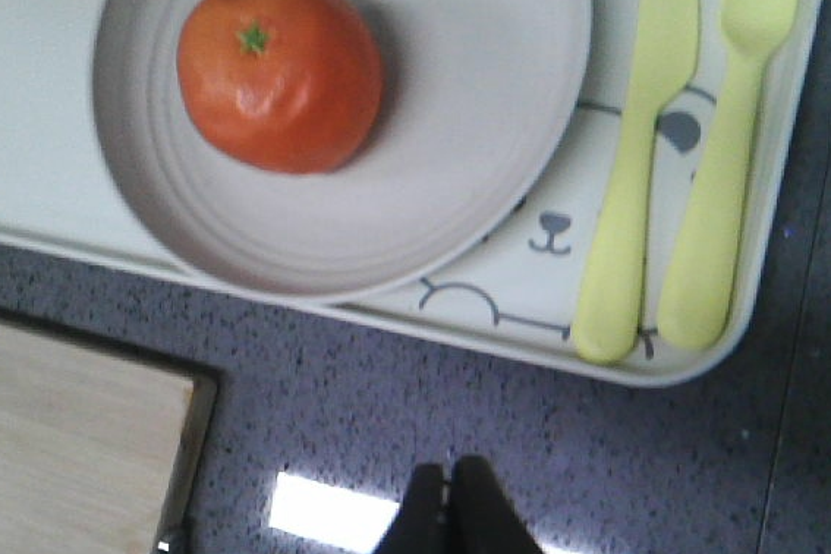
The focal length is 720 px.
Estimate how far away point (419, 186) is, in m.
0.282
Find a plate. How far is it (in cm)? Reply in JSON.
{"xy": [485, 60], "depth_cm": 28.1}
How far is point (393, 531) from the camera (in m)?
0.090
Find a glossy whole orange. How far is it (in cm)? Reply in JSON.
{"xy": [280, 65], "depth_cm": 23.6}
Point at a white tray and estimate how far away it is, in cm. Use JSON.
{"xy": [501, 299], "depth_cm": 27.0}
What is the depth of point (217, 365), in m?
0.298
